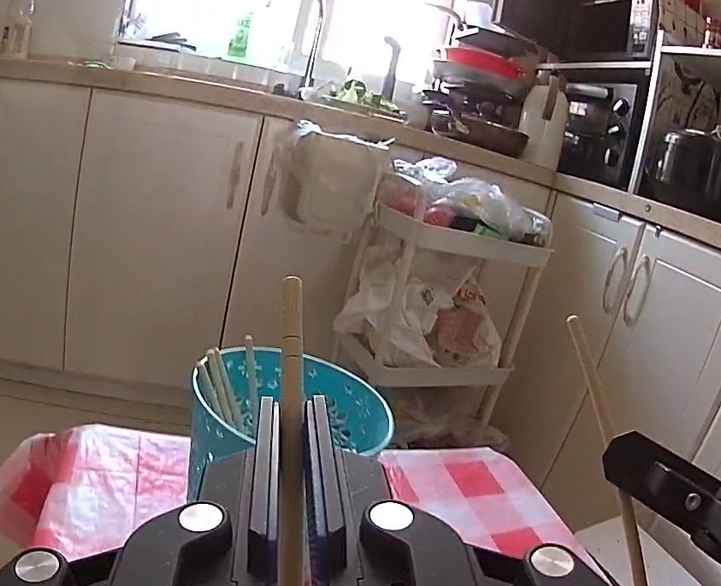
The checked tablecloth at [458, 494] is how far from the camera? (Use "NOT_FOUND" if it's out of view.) 52.7 cm or so.
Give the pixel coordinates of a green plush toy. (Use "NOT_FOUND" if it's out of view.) NOT_FOUND
